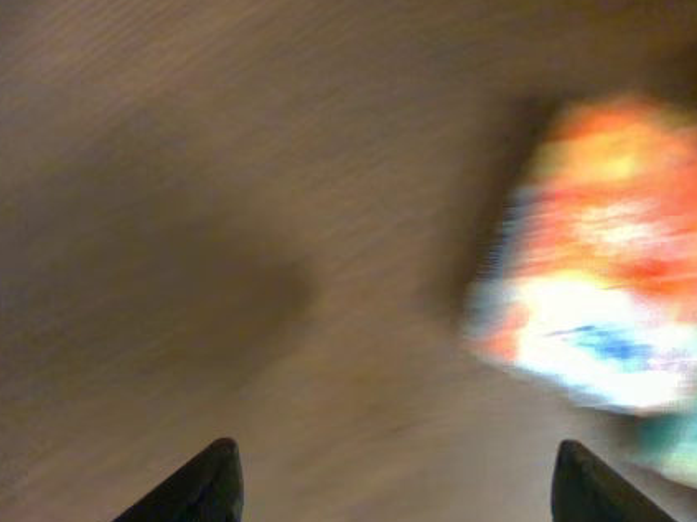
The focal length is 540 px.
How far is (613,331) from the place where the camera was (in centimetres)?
13.3

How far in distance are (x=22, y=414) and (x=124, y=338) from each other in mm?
38

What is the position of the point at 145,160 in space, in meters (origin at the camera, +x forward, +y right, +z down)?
(0.173, -0.063, -0.031)

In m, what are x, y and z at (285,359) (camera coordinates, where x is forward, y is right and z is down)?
(0.166, -0.019, 0.030)

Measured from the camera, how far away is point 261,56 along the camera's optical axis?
0.174 meters

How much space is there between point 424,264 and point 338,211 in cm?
3.1

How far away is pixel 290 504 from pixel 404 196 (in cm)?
10.1

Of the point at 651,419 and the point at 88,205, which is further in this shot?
the point at 88,205

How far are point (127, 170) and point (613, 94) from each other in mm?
157

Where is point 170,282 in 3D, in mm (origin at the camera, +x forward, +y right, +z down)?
(170, -54, 7)

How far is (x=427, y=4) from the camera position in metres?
0.173

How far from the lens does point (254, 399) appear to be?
0.166 meters

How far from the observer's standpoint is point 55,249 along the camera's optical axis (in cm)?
17.3

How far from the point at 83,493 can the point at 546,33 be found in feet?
0.671

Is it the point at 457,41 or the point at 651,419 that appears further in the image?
the point at 457,41

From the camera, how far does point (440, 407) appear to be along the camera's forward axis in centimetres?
16.2

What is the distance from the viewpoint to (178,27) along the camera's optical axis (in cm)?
17.6

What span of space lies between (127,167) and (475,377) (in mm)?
127

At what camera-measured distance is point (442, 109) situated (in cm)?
17.0

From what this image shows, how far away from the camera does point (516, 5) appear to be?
171mm
